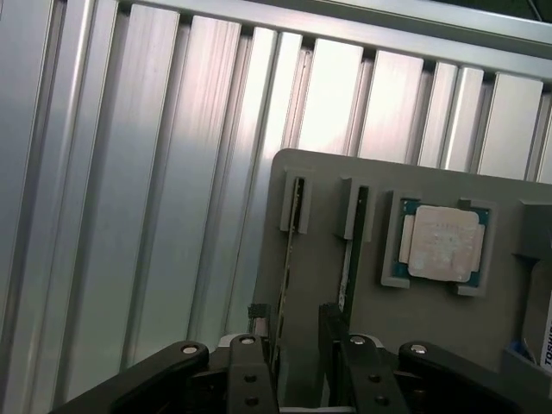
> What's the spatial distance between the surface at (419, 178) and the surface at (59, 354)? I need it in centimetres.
25.7 centimetres.
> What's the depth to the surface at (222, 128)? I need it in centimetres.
21.8 centimetres.
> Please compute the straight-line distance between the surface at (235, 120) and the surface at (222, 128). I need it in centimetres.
1.0 centimetres.
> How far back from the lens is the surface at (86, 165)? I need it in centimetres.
21.7 centimetres.
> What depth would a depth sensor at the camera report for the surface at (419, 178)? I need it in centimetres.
21.2 centimetres.
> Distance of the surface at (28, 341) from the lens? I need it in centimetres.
21.9 centimetres.
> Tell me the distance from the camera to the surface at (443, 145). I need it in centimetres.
22.1 centimetres.
